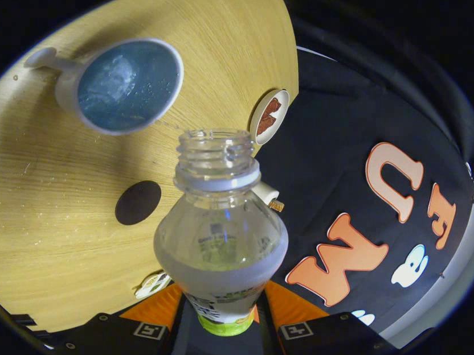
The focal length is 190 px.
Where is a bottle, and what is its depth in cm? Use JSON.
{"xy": [221, 240], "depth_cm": 7.3}
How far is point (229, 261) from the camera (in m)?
0.071
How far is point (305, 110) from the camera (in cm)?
64.0
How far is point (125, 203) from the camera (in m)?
0.299
